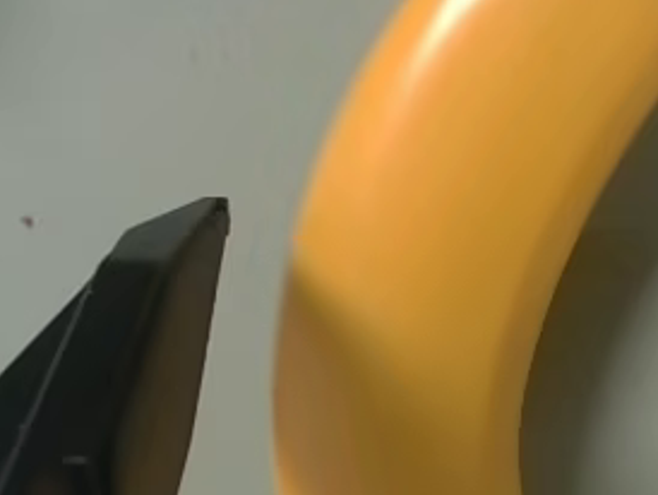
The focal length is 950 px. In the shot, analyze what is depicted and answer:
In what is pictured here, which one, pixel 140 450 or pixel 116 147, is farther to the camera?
pixel 116 147

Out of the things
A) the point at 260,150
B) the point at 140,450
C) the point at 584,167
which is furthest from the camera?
the point at 260,150

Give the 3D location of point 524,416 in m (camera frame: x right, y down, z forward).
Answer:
(0.032, 0.028, 0.156)

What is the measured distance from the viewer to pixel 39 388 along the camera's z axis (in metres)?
0.089

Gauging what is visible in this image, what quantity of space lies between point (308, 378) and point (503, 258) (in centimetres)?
3.4

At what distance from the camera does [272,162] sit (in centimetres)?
16.7

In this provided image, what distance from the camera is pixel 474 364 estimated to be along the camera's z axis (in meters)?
0.133

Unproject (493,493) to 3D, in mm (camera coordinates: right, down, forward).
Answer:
(24, 36, 141)

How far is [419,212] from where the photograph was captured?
129mm

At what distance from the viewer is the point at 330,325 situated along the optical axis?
5.40 inches

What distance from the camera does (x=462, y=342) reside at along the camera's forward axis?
132mm

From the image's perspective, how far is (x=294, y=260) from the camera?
0.470ft

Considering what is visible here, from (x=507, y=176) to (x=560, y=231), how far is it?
12 mm

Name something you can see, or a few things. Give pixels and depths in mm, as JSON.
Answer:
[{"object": "banana", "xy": [539, 171], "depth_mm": 125}]

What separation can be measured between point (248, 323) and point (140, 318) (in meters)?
0.079

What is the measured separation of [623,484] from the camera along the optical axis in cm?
15.1

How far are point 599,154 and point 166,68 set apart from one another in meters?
0.084

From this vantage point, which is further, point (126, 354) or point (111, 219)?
point (111, 219)
